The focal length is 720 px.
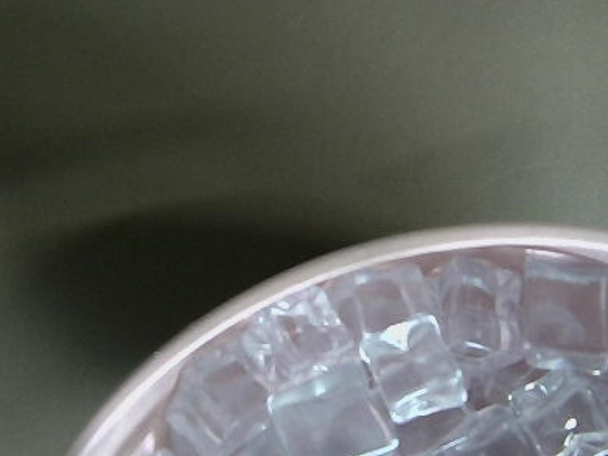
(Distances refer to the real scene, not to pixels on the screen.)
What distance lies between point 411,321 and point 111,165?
11.0cm

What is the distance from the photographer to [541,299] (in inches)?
6.77

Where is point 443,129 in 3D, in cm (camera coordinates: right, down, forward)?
(4.3, -3.0, 22.2)

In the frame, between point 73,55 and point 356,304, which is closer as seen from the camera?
point 356,304

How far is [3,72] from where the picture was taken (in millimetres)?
220

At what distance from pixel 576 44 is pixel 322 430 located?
0.451 ft

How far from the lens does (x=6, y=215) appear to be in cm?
22.7

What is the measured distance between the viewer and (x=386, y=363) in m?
0.17

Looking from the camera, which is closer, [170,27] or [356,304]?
[356,304]

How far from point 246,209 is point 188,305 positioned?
0.120 ft

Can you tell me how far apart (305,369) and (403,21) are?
0.11 meters

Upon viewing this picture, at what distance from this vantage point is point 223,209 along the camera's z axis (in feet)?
0.74

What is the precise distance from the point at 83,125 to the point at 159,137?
2.4 cm

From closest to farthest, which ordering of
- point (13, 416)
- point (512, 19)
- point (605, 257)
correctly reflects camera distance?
1. point (605, 257)
2. point (512, 19)
3. point (13, 416)

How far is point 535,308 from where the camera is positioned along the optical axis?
17.3 centimetres

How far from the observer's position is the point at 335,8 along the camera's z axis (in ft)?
0.71

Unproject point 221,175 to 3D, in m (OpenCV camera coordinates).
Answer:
(-0.026, -0.017, 0.225)

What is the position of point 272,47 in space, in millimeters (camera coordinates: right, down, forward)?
(-9, -55, 219)

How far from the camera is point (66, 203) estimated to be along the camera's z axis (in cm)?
22.7

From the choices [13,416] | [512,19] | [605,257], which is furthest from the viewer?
[13,416]

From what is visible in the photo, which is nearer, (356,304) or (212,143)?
(356,304)

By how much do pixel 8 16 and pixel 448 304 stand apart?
0.16m

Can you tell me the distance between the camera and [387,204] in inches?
8.95
